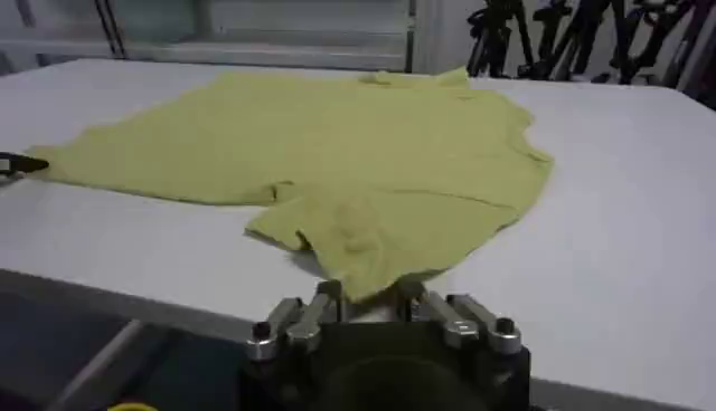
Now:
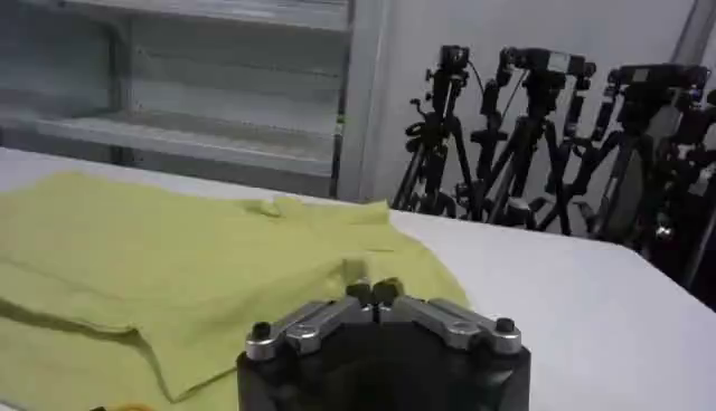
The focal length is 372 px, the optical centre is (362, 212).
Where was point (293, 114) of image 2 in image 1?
[359, 16]
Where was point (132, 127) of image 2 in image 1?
[225, 45]
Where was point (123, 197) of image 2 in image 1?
[276, 83]
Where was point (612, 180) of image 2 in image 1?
[682, 43]
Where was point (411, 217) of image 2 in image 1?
[486, 80]
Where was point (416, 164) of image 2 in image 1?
[480, 51]
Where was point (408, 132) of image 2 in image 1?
[471, 20]
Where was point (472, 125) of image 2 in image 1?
[535, 5]
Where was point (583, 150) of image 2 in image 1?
[655, 16]
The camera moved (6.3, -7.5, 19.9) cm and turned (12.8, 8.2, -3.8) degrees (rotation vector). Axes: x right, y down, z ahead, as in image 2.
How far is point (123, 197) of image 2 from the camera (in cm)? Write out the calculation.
Same point in image 1: (276, 83)
Lens distortion: small
Without the rotation = (276, 83) rotated by (-12.8, -8.2, 3.8) degrees = (230, 160)
Shift in x = 230 - 123 = 107 px
Pixels from centre = 230 - 362 = -132 px
Depth = (focal length × move right - pixels from centre × move ahead) / shift = (372 × 6.3 - (-132) × 19.9) / 107 = (2343.6 - (-2626.8)) / 107 = 4970.4 / 107 = 46.5 cm
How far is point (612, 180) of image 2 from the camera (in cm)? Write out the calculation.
Same point in image 1: (682, 43)
Lens distortion: small
Without the rotation = (682, 43) rotated by (-12.8, -8.2, 3.8) degrees = (590, 163)
Shift in x = 590 - 612 = -22 px
Pixels from centre = 590 - 362 = 228 px
Depth = (focal length × move right - pixels from centre × move ahead) / shift = (372 × 6.3 - 228 × 19.9) / (-22) = (2343.6 - 4537.2) / (-22) = -2193.6 / (-22) = 99.7 cm
